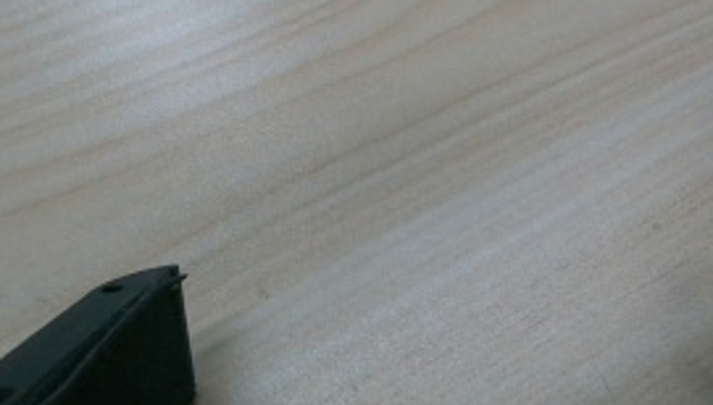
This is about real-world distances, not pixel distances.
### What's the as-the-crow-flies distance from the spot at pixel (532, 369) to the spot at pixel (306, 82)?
8.2 cm.

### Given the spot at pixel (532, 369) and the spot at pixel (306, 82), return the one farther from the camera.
The spot at pixel (306, 82).

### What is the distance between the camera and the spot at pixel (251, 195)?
12.1 cm.

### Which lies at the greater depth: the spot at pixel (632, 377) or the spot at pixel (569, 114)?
The spot at pixel (569, 114).

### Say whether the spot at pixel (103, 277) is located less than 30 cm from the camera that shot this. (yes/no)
Yes.

